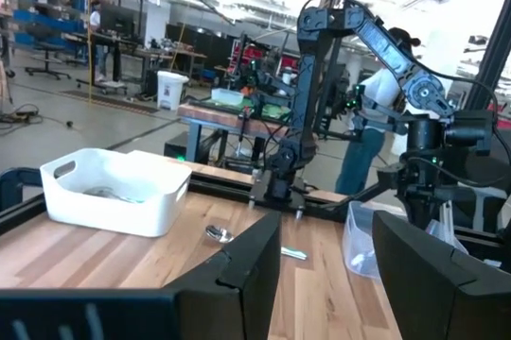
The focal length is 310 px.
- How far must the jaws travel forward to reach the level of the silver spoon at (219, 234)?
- 35.0 centimeters
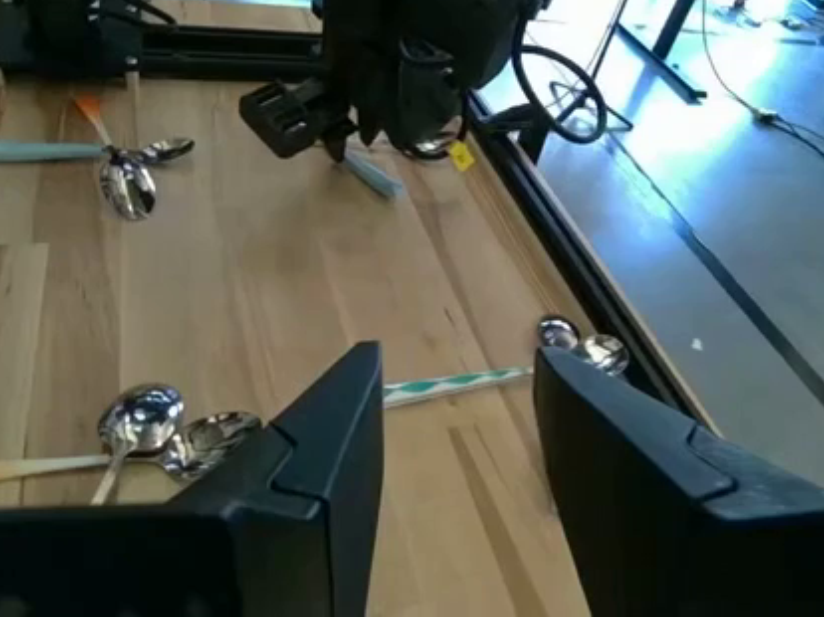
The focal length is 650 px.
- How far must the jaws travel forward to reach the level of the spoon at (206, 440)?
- 18.4 centimeters
